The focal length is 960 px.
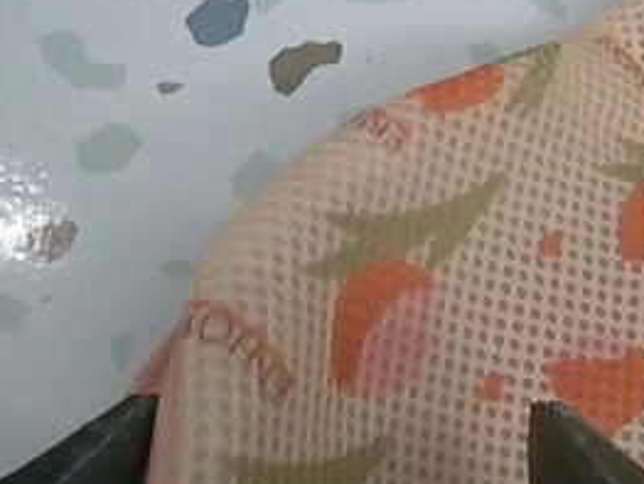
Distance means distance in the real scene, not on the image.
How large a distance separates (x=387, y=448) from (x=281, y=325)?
0.090 feet

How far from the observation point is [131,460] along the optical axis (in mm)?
130

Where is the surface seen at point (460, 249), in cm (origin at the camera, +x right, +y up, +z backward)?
(2.6, -0.1, -17.4)

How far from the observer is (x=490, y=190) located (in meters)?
0.179

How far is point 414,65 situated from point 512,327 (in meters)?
0.086

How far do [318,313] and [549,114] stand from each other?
2.51 inches

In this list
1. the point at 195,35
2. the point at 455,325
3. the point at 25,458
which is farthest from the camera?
the point at 195,35

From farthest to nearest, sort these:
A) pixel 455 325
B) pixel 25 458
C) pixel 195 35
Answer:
pixel 195 35
pixel 25 458
pixel 455 325

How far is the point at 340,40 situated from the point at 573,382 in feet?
0.340

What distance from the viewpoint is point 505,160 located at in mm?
181

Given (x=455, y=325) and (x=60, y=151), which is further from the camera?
(x=60, y=151)

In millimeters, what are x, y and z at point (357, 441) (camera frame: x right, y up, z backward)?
(6, -33, -159)

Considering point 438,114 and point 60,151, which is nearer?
point 438,114

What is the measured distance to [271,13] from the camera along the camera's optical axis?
0.755 feet

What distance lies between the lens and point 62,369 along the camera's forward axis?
21.0 centimetres

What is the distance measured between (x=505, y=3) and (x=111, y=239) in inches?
4.45

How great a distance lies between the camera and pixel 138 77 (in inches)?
8.76

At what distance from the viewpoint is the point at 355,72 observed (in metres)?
0.231

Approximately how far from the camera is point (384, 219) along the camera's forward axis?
0.563ft

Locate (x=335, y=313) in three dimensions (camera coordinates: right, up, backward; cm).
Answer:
(0.3, -1.2, -16.4)

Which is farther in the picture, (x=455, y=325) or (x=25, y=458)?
(x=25, y=458)

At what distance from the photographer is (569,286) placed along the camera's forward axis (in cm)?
17.7

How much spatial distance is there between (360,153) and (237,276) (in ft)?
0.111
